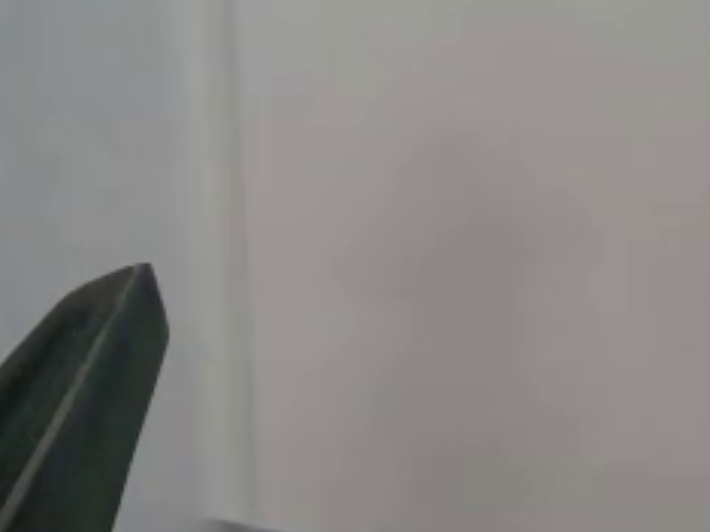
Prompt: How much is the distance from the surface at (373, 527) to the surface at (563, 52) (centimetres)? Tell me briefly.
Response: It's about 43.3 cm.

Prompt: How far back from the surface at (31, 55) is the surface at (300, 488) along the optical axis (centimetres)? Tell me briefly.
Response: I'd say 33.1 cm.

Prompt: I'm trying to tell which is farther from the camera, the surface at (373, 527) or the surface at (563, 52). Tell me briefly.
Response: That would be the surface at (373, 527).

Prompt: the depth at the surface at (342, 454) (centimetres)? Tell me briefly.
Response: It's roughly 76.8 cm from the lens.

Prompt: In the actual world, the surface at (173, 207) is how far from the surface at (31, 55) (centimetres)? Tell me briefly.
Response: That's roughly 18.2 cm.

Prompt: Less than 29 cm from the camera: is that where the surface at (173, 207) is?
Response: no

Prompt: Estimate depth: the surface at (252, 273). Measure in centimetres. Tell me briefly.
Response: It's 69.2 cm away.

Prompt: Could you tell me how far apart the surface at (300, 488) and the surface at (342, 454) really are (centimetres)? Tell me briefly.
Response: Looks like 5.8 cm.

